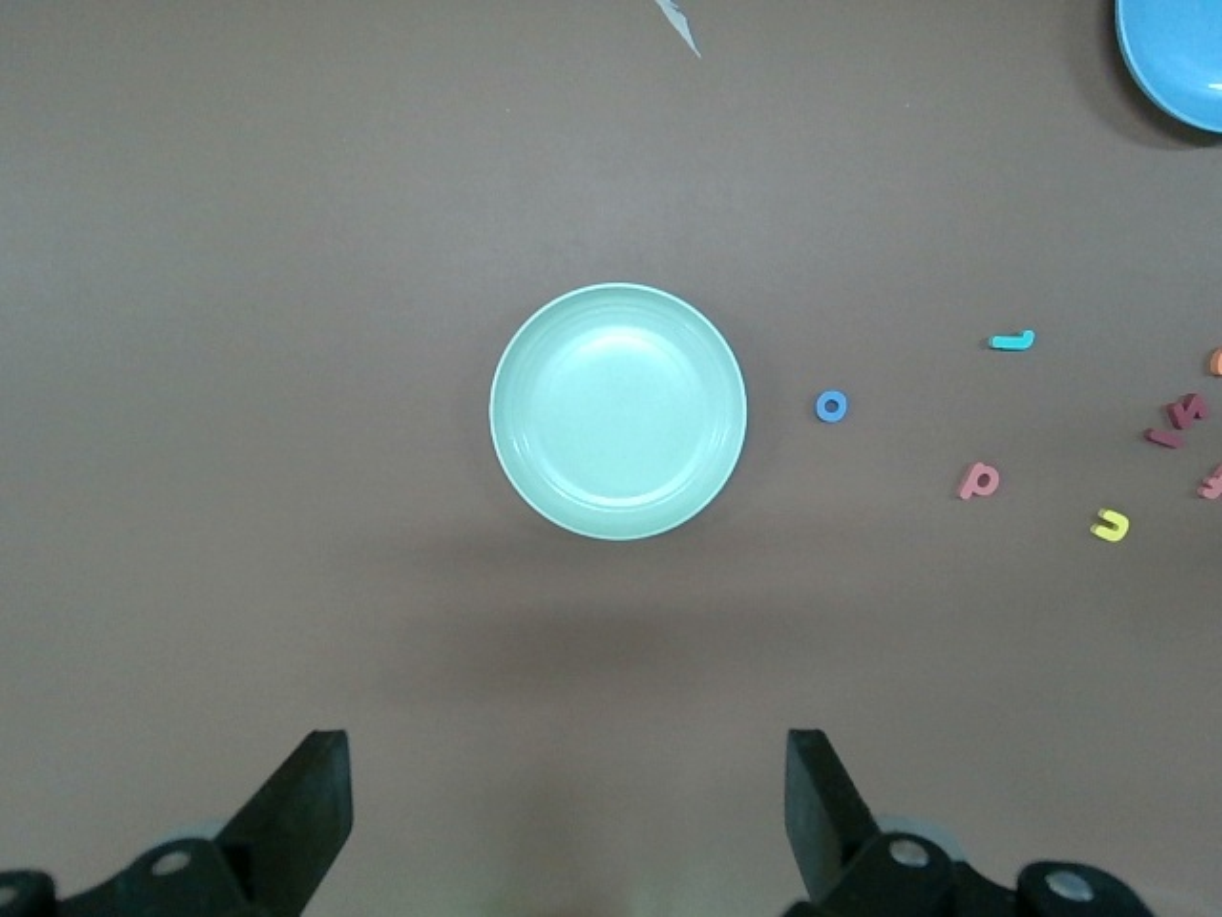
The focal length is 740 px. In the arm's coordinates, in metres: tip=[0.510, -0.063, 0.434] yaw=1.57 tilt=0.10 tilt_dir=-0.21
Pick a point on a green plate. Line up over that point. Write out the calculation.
Green plate: pixel (617, 411)
Going straight down, the gripper lands at: (615, 445)
Offset right in the picture: about 0.002 m
Offset up in the picture: about 0.026 m
Picture right, in the arm's axes = (cos(yaw), sin(yaw)) = (cos(1.57), sin(1.57)) = (0.001, 1.000)
Picture up, in the arm's axes = (-sin(yaw), cos(yaw)) = (-1.000, 0.001)
Move = offset right * picture right + offset up * picture up = 0.002 * (0.001, 1.000) + 0.026 * (-1.000, 0.001) = (-0.026, 0.002) m
New position = tip + move = (0.510, -0.063) + (-0.026, 0.002) = (0.484, -0.061) m
Length of the move = sqrt((-0.026)^2 + 0.002^2) = 0.026 m
Lined up to begin with (within 0.02 m)? 0.026 >= 0.02, so no
